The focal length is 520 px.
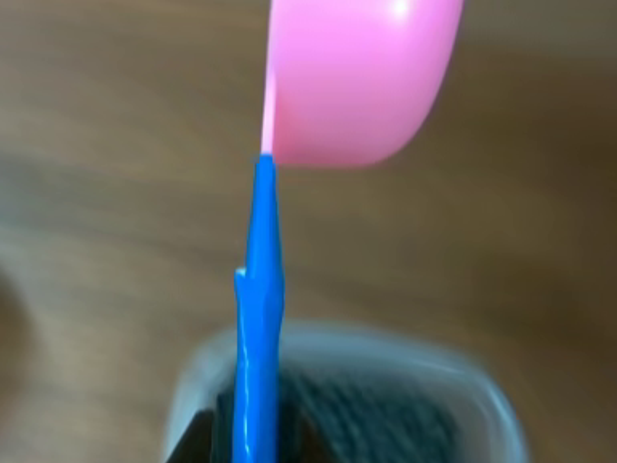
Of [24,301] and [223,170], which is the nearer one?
[24,301]

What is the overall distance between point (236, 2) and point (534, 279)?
318 mm

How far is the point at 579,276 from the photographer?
1.246ft

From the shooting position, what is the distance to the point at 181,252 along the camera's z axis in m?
0.337

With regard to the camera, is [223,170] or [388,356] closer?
[388,356]

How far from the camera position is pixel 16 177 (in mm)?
339

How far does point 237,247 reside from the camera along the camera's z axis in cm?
34.5

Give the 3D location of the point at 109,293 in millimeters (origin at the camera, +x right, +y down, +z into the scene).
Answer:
(-126, 40, 317)

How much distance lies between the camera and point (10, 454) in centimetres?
27.0

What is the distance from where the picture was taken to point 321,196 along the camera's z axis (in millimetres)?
373

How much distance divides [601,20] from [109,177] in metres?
0.401

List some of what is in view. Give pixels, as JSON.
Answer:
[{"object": "clear tub", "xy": [451, 423]}]

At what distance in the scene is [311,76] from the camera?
0.375 feet

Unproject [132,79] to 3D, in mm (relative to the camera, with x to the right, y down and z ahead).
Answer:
(-135, -116, 388)

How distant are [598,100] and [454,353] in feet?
0.854

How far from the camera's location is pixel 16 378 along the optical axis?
286mm

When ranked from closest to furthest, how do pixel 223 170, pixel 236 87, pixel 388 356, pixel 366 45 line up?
pixel 366 45 < pixel 388 356 < pixel 223 170 < pixel 236 87

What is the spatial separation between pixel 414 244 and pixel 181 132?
0.184 meters
